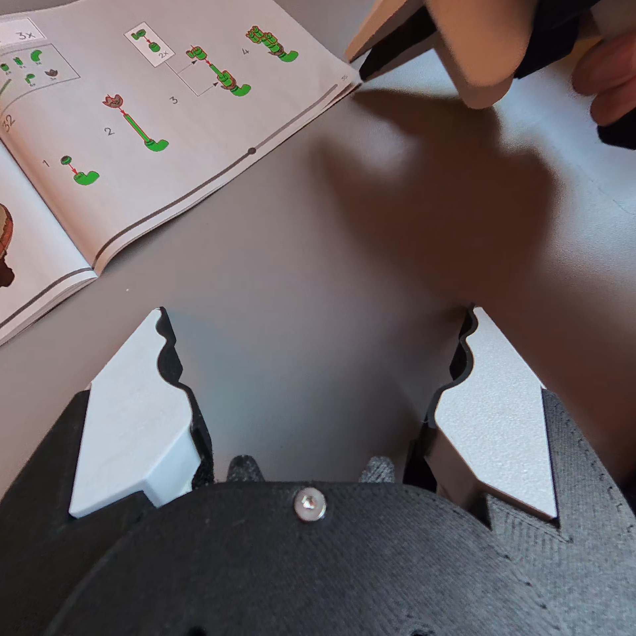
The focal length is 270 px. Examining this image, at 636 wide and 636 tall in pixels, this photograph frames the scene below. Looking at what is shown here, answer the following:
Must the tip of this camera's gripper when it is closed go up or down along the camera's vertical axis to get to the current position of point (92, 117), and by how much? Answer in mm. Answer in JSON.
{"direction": "up", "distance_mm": 105}

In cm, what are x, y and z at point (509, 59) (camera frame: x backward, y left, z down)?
(-11.1, -8.0, -10.7)

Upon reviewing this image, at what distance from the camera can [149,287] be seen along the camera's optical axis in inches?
5.69

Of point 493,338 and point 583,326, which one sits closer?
point 493,338

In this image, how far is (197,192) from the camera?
0.15 meters

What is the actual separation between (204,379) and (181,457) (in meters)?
0.07

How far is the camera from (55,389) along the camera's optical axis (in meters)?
0.14

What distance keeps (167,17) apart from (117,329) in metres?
0.21

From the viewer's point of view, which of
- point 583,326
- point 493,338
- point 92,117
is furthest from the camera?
point 92,117

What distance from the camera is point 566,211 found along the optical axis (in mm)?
149

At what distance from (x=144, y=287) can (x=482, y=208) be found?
19.2cm

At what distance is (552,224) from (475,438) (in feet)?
0.48

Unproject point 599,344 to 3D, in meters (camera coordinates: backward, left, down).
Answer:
(-0.135, -0.143, 0.013)

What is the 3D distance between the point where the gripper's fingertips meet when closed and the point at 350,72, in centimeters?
14.2

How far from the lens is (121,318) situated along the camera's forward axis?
14.2 cm

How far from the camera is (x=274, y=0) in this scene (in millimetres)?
180

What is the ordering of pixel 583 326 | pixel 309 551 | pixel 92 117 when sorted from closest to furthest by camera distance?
pixel 309 551, pixel 583 326, pixel 92 117

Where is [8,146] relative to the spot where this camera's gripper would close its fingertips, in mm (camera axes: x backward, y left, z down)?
(-7, 184, -88)

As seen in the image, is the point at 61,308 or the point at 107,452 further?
the point at 61,308

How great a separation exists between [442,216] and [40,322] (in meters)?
0.23

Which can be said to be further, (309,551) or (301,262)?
(301,262)

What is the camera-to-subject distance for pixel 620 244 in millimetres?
145

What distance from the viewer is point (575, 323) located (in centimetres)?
13.7

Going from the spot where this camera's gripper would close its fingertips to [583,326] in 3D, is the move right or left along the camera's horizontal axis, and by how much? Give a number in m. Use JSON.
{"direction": "right", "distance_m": 0.137}

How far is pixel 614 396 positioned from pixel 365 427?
0.402ft

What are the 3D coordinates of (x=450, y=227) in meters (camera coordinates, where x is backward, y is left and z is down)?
(-0.149, -0.074, -0.050)

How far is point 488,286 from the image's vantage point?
142mm
